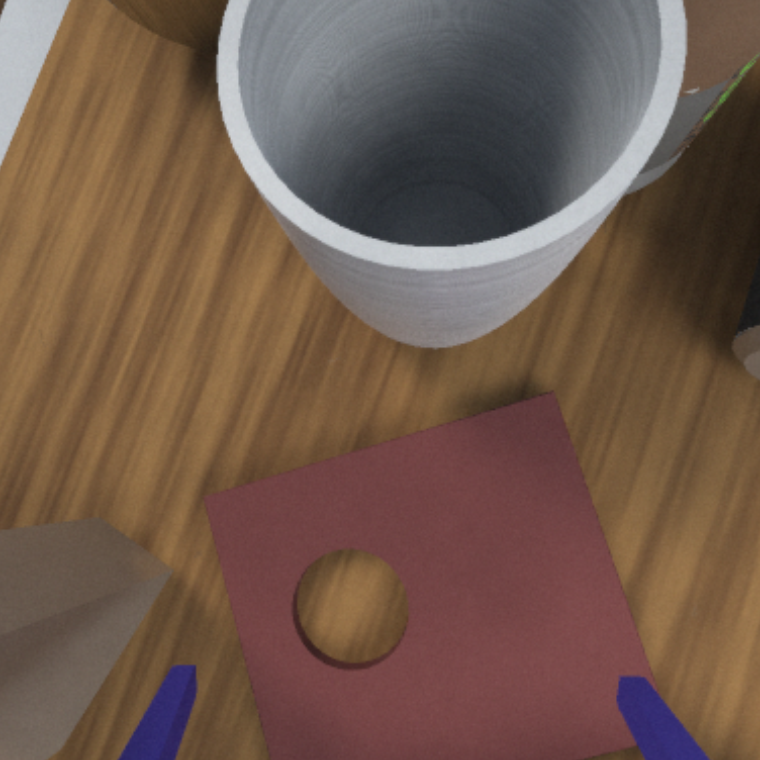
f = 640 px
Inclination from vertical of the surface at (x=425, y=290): 1 deg
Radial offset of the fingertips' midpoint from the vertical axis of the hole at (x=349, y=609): 2.1 cm
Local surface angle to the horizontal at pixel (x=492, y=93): 85 deg
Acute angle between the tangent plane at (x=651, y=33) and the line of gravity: 1 deg
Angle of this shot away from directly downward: 9 deg
